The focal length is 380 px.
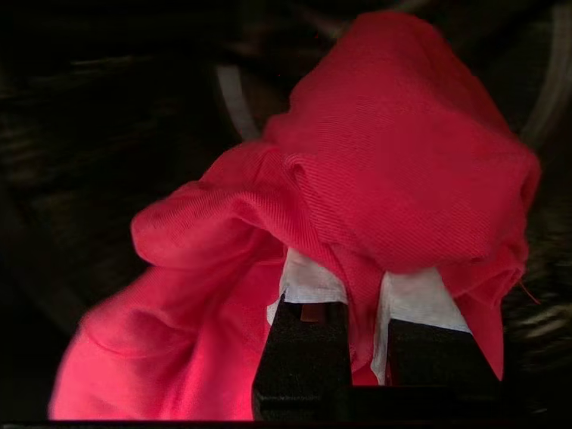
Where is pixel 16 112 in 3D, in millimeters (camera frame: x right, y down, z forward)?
(-195, -74, 293)

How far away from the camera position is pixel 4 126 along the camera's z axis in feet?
0.933

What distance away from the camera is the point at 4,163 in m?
0.284

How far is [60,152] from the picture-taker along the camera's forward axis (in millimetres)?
331

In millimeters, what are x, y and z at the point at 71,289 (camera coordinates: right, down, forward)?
(-165, 58, 309)

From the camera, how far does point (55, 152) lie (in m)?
0.327

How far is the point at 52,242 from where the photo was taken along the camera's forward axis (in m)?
0.313

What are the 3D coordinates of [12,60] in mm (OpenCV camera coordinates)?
(-190, -108, 283)

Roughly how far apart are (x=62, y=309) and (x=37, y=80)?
174mm

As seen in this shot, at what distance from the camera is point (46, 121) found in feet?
1.042

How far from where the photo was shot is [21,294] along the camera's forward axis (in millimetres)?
274

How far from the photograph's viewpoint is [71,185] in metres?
0.339

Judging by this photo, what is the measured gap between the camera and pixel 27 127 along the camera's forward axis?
30.2 centimetres
